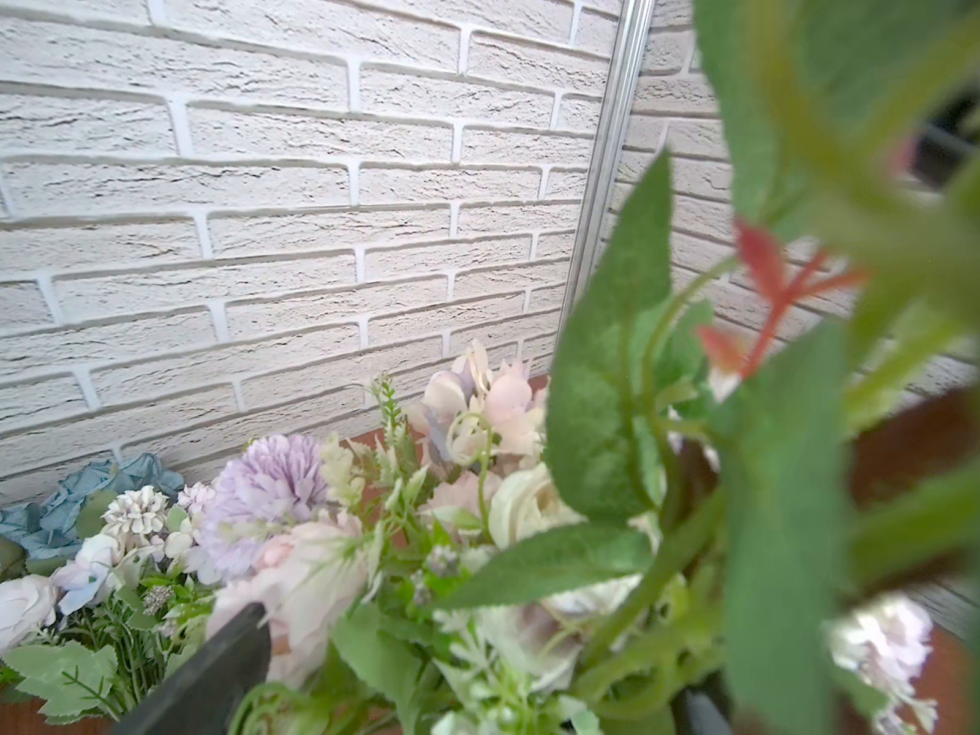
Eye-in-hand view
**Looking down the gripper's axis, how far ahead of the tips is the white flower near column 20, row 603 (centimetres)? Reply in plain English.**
The remaining forward travel before the fingers are even with the white flower near column 20, row 603 is 12.9 centimetres.

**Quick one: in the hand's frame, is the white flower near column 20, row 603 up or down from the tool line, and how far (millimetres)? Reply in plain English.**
The gripper's vertical error to the white flower near column 20, row 603, expressed in its own frame, is 161 millimetres down.

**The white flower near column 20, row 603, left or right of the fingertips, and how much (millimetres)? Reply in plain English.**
The off-center distance of the white flower near column 20, row 603 from the gripper centerline is 299 millimetres left.

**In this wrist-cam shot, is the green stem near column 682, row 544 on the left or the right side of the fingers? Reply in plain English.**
In this image, the green stem near column 682, row 544 sits on the gripper's right.

